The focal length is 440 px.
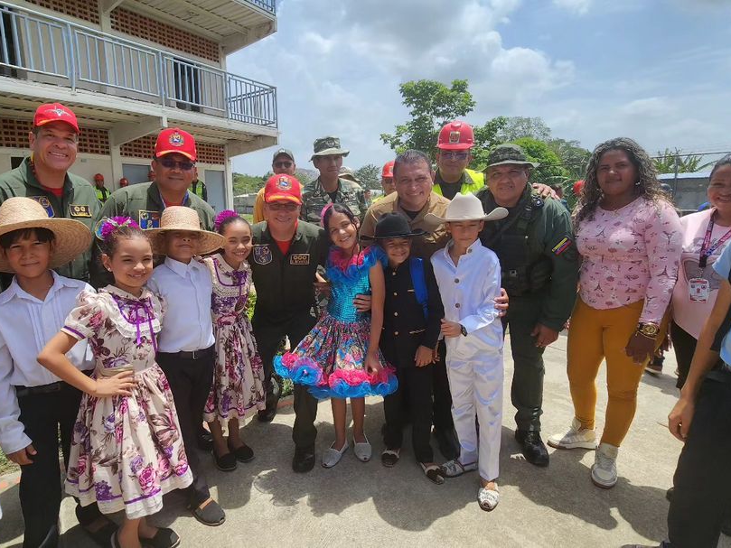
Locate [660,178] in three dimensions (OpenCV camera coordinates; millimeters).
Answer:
(10602, -3467, 16702)

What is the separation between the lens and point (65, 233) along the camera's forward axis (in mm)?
2163

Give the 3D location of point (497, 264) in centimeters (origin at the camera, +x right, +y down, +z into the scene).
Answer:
(83, -6, 287)

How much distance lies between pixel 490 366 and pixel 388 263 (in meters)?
0.96

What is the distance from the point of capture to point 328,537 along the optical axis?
255 cm

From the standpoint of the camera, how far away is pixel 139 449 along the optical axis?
2.15 meters

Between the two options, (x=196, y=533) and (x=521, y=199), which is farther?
(x=521, y=199)

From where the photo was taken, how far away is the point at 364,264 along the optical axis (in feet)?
9.86

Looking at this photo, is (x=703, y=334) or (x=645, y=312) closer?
(x=703, y=334)

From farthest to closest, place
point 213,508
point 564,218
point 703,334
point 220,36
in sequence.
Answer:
1. point 220,36
2. point 564,218
3. point 213,508
4. point 703,334

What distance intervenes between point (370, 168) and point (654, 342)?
64021 mm

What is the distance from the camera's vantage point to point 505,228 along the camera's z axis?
10.5ft

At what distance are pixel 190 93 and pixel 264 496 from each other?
12065 millimetres

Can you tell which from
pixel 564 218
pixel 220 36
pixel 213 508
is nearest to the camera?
pixel 213 508

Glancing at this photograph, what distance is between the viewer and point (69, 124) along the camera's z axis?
256 centimetres

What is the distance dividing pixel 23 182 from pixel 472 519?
11.2ft

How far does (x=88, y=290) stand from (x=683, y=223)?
364 centimetres

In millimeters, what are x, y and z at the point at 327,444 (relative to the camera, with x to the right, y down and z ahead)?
(-322, 1396, 3552)

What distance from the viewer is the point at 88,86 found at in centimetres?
927

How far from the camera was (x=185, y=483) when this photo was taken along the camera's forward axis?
7.54ft

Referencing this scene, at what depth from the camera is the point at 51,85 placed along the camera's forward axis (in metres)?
7.90

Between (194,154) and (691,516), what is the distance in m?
3.55
